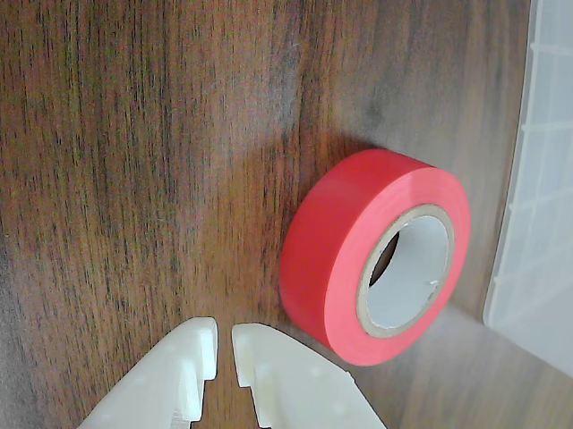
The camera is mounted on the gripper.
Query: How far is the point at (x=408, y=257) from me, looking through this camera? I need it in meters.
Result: 0.202
